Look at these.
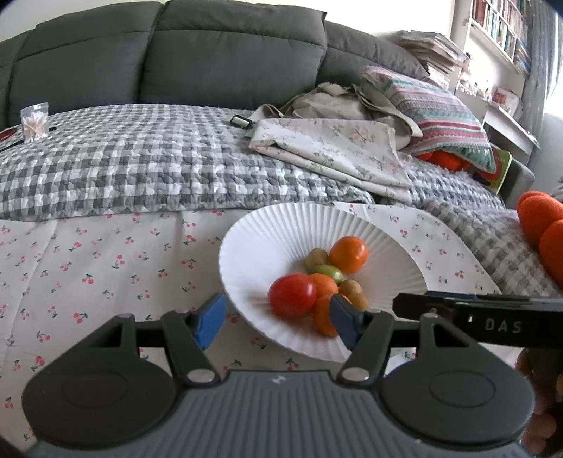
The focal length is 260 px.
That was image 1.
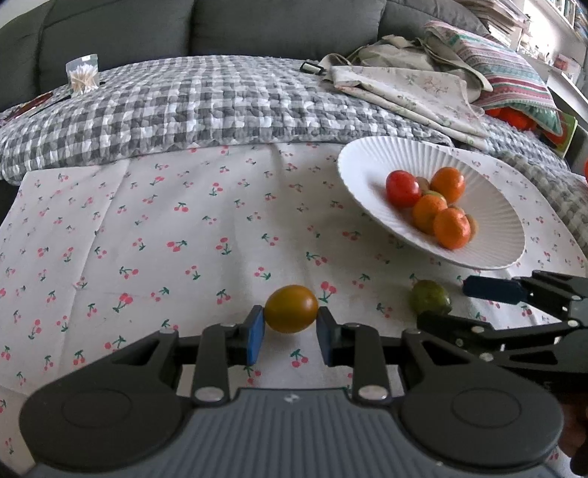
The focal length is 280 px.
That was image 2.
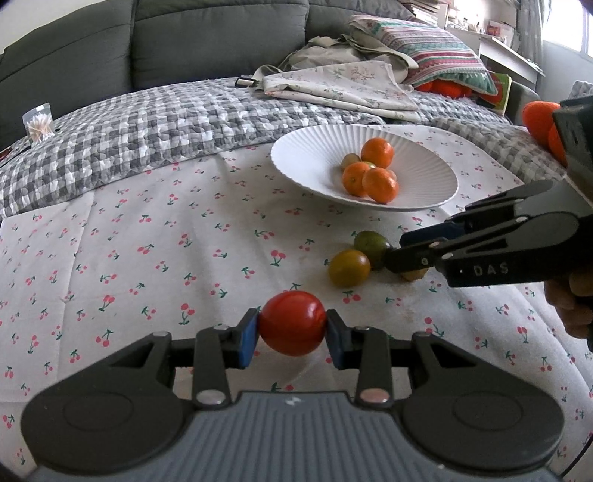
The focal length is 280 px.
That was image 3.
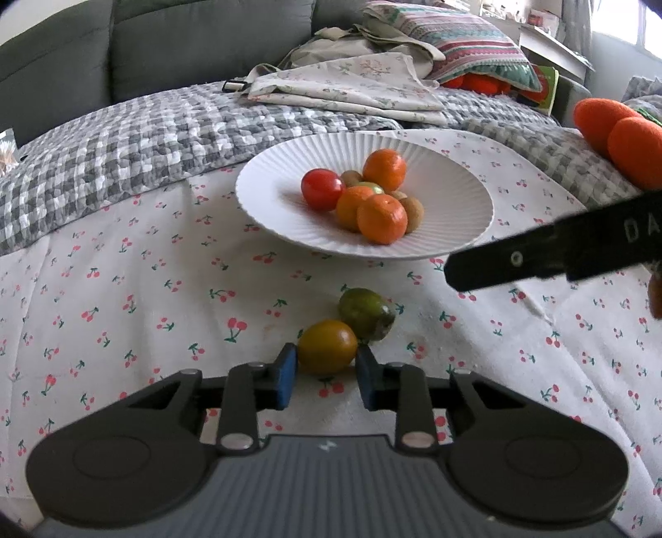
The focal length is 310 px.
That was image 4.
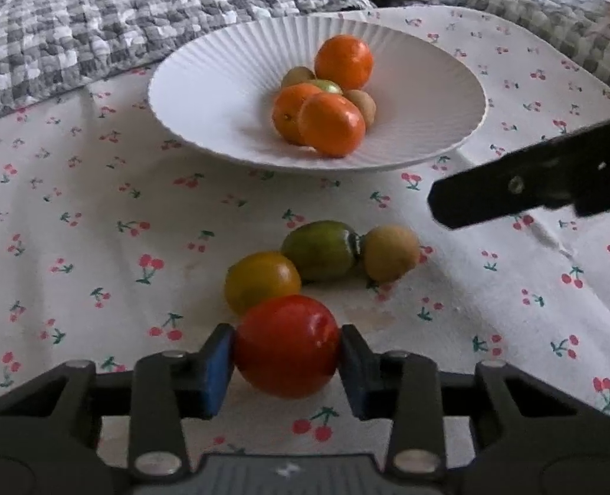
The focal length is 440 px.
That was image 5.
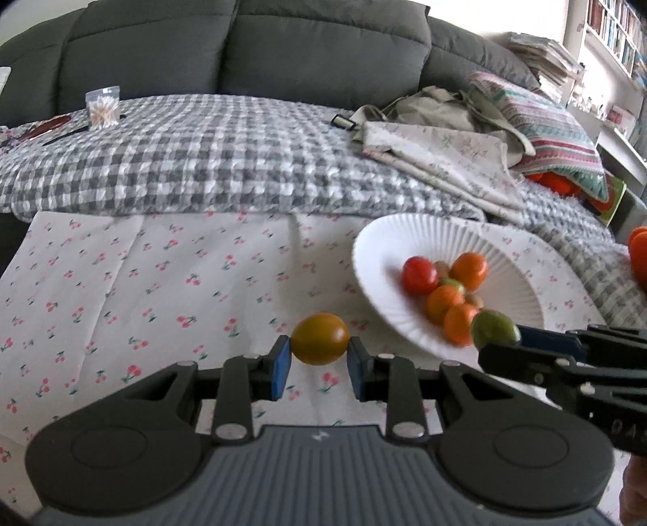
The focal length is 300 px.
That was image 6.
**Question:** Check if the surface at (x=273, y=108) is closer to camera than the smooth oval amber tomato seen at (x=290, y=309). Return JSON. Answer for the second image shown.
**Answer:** {"value": false}

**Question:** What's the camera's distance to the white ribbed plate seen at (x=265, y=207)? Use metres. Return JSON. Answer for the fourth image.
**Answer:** {"value_m": 0.219}

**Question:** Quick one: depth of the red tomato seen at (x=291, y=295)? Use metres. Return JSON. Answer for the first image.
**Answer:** {"value_m": 0.206}

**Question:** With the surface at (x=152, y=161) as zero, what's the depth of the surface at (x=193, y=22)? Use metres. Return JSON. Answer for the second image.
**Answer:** {"value_m": 0.307}

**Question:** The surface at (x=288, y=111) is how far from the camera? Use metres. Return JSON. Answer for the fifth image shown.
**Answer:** {"value_m": 0.242}

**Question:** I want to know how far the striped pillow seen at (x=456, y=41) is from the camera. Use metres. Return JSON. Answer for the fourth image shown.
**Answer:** {"value_m": 0.470}

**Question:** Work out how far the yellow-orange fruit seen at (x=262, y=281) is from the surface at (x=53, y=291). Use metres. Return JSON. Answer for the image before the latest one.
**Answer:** {"value_m": 0.108}

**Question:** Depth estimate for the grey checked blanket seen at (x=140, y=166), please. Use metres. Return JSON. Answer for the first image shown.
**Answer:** {"value_m": 0.318}

